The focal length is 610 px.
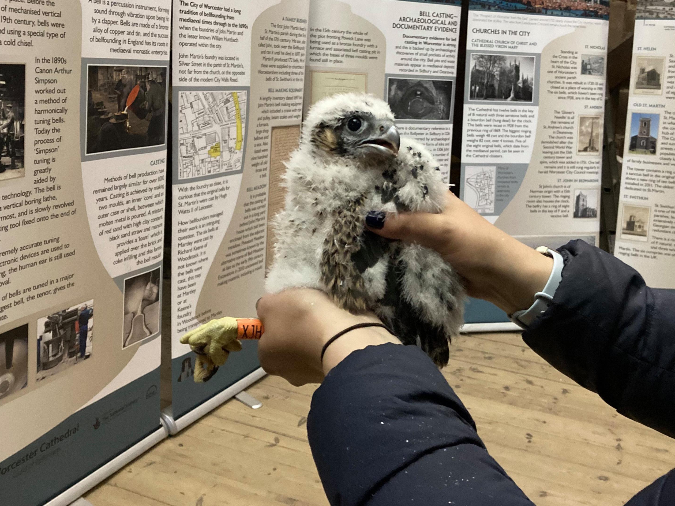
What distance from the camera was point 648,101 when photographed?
3.47m

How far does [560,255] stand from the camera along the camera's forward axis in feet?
4.54

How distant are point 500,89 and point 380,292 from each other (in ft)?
8.60

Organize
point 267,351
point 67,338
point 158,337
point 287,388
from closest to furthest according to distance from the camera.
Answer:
point 267,351, point 67,338, point 158,337, point 287,388

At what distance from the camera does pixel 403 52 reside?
10.7 feet

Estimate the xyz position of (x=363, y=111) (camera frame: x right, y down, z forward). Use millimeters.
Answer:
(60, -316, 1367)

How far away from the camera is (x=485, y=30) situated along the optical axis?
3412 millimetres

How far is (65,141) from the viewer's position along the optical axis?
192 centimetres

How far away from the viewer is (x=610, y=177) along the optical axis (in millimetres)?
3910

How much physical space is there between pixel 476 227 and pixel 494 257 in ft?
0.27

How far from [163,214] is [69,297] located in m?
0.49

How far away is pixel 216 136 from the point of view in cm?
255

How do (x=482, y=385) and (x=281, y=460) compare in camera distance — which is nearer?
(x=281, y=460)

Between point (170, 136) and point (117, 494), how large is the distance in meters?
1.34

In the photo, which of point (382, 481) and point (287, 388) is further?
point (287, 388)

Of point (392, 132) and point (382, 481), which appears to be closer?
point (382, 481)

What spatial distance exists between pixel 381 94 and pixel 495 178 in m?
0.88

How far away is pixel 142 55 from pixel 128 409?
1325mm

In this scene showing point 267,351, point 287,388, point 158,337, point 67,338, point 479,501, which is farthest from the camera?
point 287,388

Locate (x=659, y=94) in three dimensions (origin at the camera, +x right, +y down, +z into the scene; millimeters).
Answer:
(1857, -915, 3436)

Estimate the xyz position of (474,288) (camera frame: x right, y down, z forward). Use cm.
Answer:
(33, 8, 147)

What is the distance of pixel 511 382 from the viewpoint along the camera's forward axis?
326 centimetres

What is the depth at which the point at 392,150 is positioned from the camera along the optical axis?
1.31m
